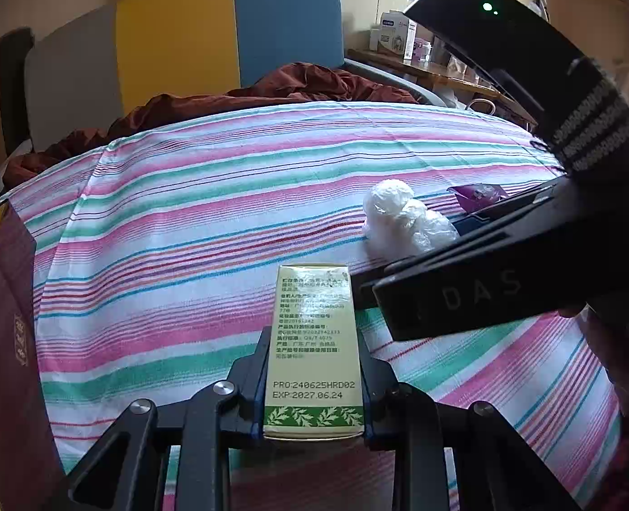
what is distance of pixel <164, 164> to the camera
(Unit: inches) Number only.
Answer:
9.4
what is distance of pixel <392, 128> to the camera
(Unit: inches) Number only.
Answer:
13.3
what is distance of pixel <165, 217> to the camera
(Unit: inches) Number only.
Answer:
7.3
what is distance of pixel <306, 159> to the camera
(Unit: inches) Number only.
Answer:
10.0
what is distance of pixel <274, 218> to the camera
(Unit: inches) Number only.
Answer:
7.5
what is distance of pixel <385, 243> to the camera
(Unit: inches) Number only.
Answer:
6.8
